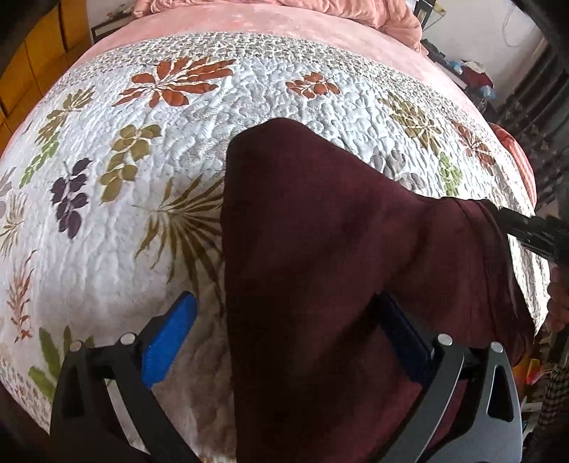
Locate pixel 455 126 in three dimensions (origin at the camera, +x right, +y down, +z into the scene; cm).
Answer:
(39.0, -24.9, 34.6)

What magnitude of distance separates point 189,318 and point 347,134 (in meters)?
0.235

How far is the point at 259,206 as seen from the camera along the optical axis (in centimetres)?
11.2

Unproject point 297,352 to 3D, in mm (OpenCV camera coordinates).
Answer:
(6, 60, 99)

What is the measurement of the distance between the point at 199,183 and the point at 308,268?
116mm

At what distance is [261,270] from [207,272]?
0.186 feet

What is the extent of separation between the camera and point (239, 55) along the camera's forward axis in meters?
0.263

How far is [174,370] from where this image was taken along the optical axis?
0.378ft

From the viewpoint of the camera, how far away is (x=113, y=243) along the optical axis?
13.3cm

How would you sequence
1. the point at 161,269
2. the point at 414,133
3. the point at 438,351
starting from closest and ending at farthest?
1. the point at 438,351
2. the point at 161,269
3. the point at 414,133

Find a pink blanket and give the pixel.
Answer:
(284, 21)

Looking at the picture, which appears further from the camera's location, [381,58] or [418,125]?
[381,58]

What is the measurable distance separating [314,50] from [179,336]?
49.7 centimetres

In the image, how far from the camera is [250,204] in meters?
0.113

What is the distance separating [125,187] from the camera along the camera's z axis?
0.150 metres

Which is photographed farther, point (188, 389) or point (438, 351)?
point (188, 389)

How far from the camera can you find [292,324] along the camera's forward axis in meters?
0.101

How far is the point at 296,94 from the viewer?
0.780ft
